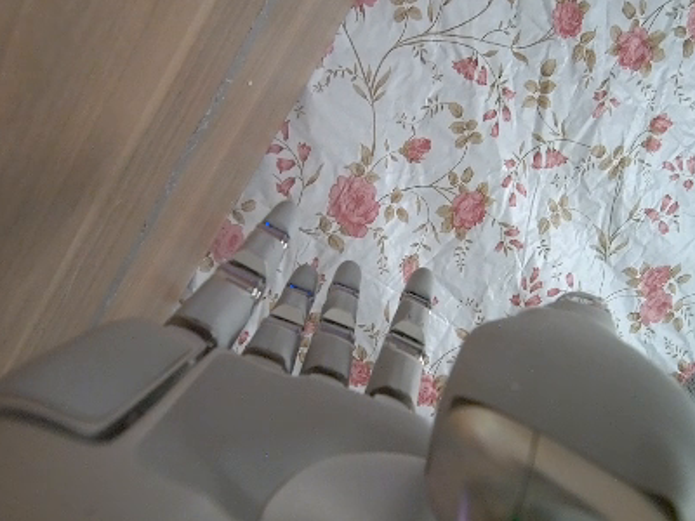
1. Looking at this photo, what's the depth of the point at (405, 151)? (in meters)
Roughly 0.584 m from the viewpoint.
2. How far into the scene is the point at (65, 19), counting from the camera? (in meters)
0.145 m or so.
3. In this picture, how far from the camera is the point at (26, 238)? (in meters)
It's roughly 0.190 m from the lens.
